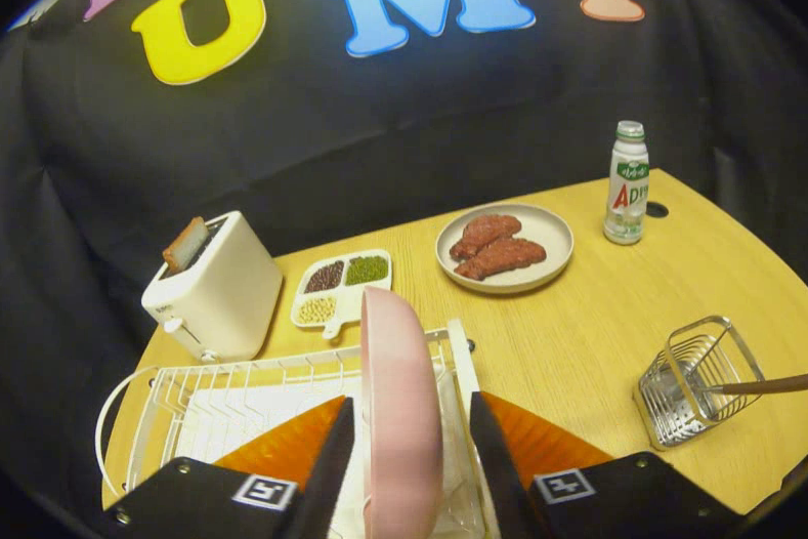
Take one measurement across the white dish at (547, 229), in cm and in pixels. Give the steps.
Real span ≈ 20.7 cm
Edges: (435, 248), (572, 248)
Apparent span = 572 - 435 = 137 px
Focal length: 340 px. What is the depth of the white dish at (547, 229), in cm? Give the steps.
Depth = focal length × real span / apparent span = 340 × 20.7 / 137 = 51.4 cm
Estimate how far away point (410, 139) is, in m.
0.596
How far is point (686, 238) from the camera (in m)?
0.394
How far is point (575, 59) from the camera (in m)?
0.486
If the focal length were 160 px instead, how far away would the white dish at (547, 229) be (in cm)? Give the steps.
Depth = focal length × real span / apparent span = 160 × 20.7 / 137 = 24.2 cm
